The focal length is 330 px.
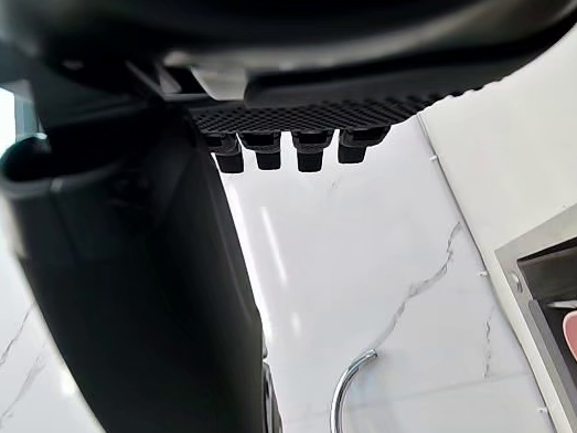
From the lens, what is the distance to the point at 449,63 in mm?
52

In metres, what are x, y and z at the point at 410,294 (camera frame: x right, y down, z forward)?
(0.211, 0.135, 0.569)

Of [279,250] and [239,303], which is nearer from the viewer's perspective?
[239,303]

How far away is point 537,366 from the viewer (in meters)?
0.474

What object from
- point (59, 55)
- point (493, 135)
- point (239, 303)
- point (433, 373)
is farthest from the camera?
point (433, 373)

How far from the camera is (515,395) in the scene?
1.616 ft

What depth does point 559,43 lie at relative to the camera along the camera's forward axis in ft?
0.801

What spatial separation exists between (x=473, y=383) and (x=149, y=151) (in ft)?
2.033

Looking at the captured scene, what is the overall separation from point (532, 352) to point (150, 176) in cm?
60.8

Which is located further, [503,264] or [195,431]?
[503,264]

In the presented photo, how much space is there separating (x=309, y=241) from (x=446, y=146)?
0.957 ft

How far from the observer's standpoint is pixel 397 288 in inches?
22.73

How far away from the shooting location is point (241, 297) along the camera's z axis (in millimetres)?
70

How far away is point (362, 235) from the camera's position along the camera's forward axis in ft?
2.034

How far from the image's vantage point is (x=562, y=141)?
274mm

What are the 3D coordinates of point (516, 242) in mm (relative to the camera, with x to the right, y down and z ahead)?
(276, 32, 404)

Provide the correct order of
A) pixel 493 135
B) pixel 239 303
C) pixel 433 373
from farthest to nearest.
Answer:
pixel 433 373 → pixel 493 135 → pixel 239 303

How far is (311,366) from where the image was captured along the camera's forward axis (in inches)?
23.04

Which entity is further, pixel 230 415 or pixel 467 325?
pixel 467 325

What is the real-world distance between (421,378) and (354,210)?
0.307m

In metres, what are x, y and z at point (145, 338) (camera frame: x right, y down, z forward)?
(-0.022, 0.019, 0.050)

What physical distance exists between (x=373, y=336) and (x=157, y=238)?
1.916 feet
